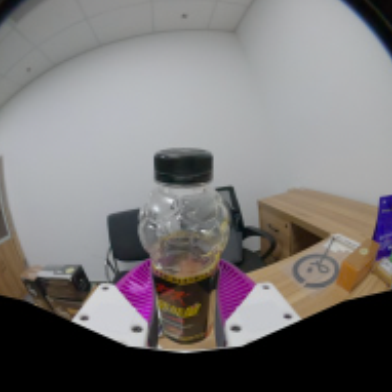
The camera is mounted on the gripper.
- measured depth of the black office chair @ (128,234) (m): 1.3
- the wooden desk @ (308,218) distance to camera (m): 0.8
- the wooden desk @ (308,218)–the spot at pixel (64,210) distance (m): 2.0
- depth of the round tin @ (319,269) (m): 0.4
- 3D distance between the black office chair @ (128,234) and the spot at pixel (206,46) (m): 2.0
